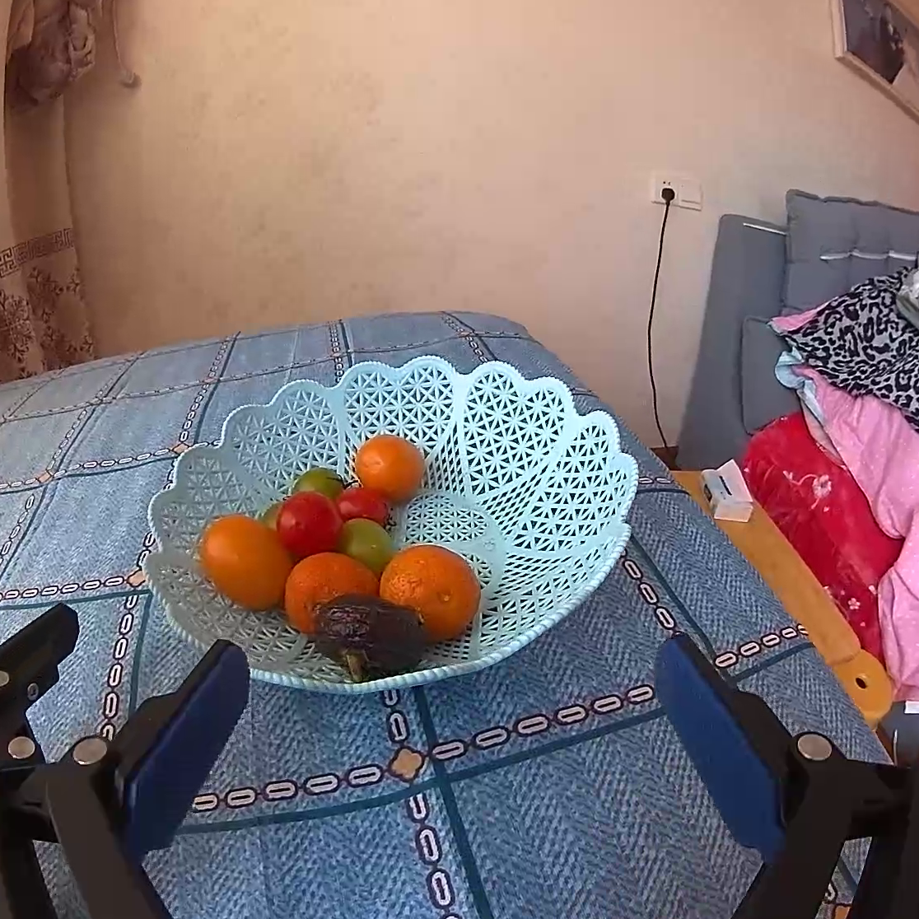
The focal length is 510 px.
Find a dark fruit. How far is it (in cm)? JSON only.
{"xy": [375, 639], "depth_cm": 15.8}
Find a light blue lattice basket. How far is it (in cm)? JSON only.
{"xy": [527, 491], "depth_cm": 26.2}
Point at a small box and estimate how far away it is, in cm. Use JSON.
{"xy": [724, 487], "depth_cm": 100.5}
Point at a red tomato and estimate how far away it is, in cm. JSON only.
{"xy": [307, 516], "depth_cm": 20.8}
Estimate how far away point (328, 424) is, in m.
0.297
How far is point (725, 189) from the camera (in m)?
1.123
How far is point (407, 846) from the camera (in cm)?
13.8
